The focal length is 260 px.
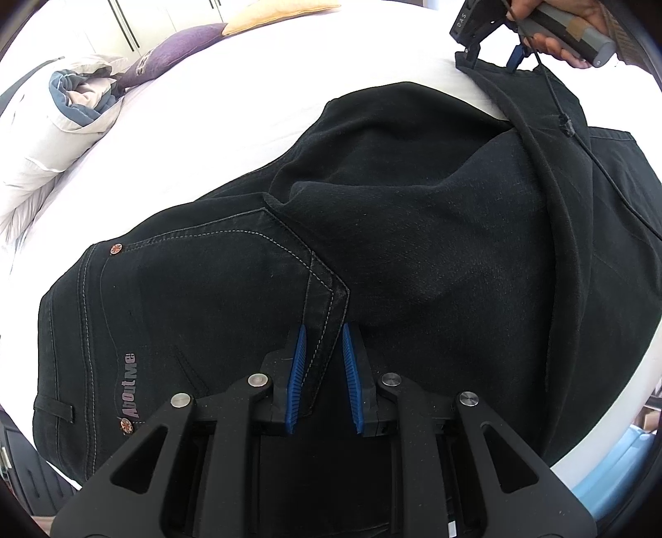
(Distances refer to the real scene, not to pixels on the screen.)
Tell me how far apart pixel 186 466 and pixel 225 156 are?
0.262 metres

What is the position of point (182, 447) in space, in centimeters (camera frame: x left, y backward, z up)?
(4.0, -5.2, -4.9)

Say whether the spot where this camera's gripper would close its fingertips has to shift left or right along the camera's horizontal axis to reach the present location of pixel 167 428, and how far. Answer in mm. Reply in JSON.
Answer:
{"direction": "left", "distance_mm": 48}

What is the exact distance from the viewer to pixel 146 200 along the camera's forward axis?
0.236 meters

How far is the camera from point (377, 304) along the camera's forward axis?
0.431 feet

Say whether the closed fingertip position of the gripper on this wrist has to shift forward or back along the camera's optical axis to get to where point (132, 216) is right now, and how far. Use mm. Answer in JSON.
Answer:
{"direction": "forward", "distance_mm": 99}

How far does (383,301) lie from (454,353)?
49 mm

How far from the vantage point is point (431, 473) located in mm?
42

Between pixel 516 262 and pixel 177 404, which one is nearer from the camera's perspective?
pixel 177 404

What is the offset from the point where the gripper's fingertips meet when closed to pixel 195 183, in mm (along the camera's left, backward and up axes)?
(128, -95, 123)

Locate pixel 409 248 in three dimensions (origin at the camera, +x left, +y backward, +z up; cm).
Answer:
(-4.2, -12.5, 1.2)

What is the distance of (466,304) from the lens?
0.119 meters

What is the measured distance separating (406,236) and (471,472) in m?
0.107

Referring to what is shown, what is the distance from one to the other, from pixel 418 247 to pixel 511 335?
0.073m

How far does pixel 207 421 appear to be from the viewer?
6.6 centimetres

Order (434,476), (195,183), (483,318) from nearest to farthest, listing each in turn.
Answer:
(434,476)
(483,318)
(195,183)

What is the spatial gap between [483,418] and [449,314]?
0.068 metres

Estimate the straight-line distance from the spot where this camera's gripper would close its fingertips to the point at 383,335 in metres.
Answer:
0.031

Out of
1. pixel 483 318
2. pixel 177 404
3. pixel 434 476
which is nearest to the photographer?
pixel 434 476

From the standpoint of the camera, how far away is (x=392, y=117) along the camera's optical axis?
159 mm

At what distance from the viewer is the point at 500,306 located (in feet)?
0.378

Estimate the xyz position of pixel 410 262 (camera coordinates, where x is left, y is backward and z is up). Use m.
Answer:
(-0.043, -0.125, 0.005)

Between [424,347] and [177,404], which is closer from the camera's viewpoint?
[177,404]

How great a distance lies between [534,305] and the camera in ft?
0.373

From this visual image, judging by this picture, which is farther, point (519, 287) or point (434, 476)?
point (519, 287)

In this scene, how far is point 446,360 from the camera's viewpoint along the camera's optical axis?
122 millimetres

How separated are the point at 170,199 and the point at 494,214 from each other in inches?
10.92
